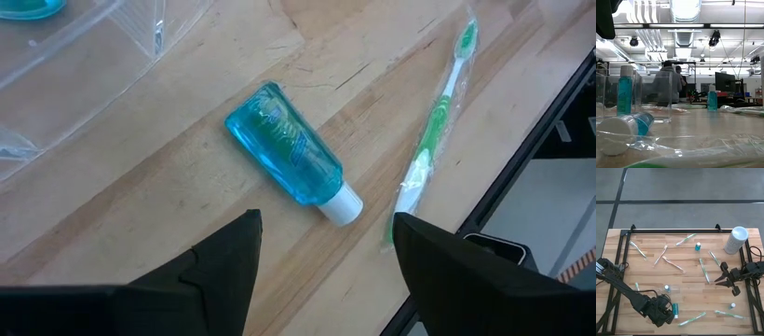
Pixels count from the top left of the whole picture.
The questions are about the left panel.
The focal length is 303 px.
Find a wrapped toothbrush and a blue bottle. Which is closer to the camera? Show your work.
Wrapped toothbrush: at (430, 151), depth ~ 21.5 cm
Blue bottle: at (291, 155), depth ~ 16.0 cm
Comparison: 16.0 < 21.5
Answer: blue bottle
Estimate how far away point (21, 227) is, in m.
0.127
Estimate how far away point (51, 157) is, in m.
0.132
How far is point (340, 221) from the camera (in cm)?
17.6
